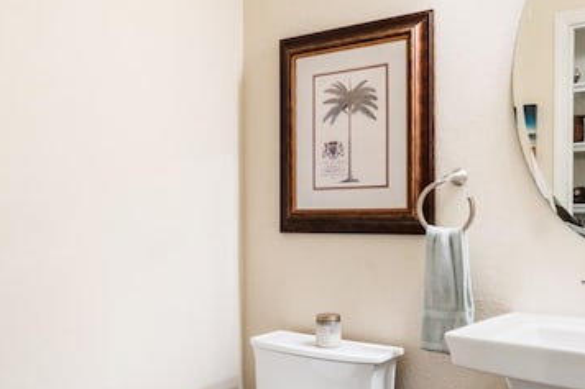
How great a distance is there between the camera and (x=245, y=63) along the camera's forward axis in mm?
2357

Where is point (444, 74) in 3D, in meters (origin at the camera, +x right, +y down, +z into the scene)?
(0.44, -0.35, 1.90)

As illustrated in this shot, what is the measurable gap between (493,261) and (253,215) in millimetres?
883

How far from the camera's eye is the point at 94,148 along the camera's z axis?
5.87ft

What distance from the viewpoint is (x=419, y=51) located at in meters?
1.93

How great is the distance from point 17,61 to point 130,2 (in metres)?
0.44

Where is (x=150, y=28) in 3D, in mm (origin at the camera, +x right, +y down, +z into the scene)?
(-436, -506, 1985)

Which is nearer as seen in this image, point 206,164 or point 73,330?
point 73,330

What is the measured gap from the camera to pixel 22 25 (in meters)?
1.63

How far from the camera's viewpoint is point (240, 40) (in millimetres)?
2355

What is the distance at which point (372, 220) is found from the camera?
2.00m

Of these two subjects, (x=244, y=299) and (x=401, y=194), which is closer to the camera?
(x=401, y=194)

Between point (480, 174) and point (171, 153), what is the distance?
3.09ft

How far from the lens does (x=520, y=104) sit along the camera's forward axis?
1.76 m

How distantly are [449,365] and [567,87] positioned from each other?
0.83 m

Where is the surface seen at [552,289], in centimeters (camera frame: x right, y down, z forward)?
(68, 25, 168)

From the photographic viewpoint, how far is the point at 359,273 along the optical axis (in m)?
2.04

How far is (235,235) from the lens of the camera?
90.3 inches

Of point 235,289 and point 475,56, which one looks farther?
point 235,289

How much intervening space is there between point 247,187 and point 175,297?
0.52 m

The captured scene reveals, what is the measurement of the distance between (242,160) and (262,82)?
0.28m
